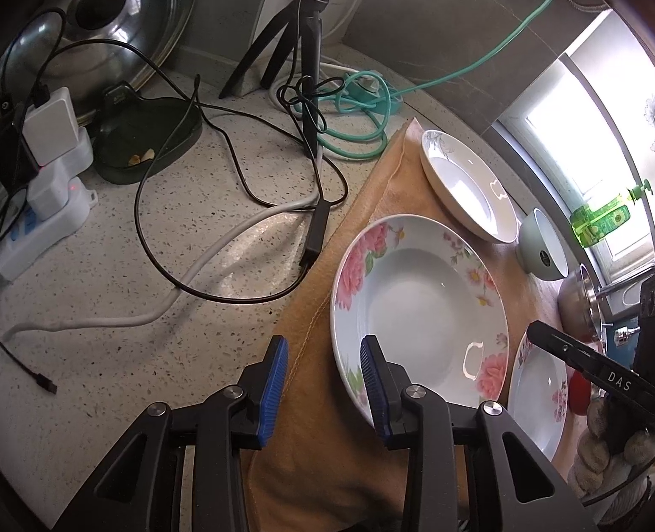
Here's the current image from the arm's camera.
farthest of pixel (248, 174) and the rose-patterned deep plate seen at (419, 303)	pixel (248, 174)
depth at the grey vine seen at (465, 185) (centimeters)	32.1
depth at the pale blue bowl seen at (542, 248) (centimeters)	25.4
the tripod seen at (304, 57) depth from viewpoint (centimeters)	19.0
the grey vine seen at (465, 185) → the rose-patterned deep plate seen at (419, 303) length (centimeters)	22.2
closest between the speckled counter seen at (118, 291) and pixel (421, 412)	pixel (421, 412)
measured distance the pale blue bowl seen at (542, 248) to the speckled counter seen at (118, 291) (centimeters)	45.5
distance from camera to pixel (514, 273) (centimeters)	28.7
